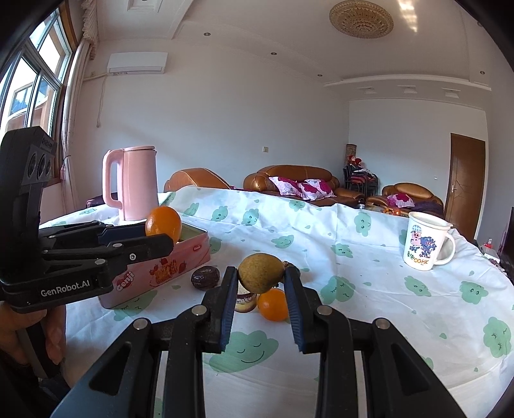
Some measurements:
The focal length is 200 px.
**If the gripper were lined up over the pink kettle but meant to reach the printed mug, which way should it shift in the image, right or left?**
right

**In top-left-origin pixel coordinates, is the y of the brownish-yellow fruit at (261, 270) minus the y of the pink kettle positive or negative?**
positive

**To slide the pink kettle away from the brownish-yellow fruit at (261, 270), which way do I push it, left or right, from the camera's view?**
left

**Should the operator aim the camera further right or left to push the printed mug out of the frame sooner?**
left

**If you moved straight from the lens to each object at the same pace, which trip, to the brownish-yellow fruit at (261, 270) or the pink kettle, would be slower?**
the pink kettle

